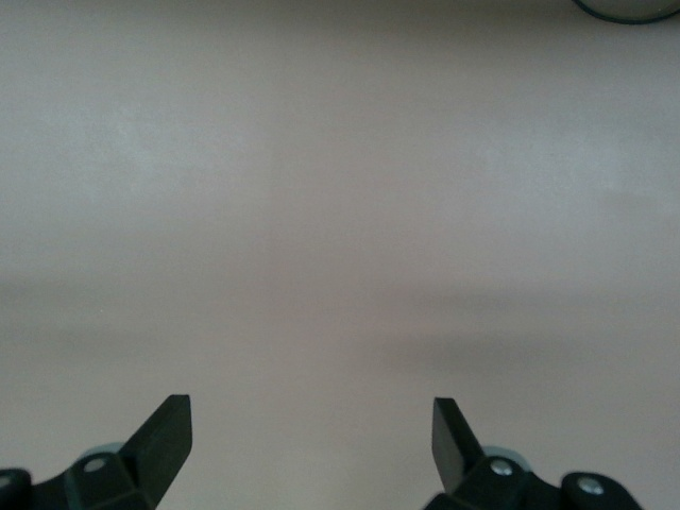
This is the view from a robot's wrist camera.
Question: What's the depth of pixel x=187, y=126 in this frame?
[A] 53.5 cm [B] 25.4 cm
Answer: [A] 53.5 cm

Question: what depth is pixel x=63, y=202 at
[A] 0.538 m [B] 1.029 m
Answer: [A] 0.538 m

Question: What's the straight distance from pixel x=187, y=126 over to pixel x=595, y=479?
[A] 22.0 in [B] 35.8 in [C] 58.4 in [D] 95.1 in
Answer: [A] 22.0 in

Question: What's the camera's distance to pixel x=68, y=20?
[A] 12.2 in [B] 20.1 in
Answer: [B] 20.1 in

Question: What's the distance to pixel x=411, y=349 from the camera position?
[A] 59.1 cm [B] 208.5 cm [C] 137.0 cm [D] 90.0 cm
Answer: [A] 59.1 cm

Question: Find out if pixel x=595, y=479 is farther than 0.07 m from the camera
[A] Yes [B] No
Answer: [A] Yes

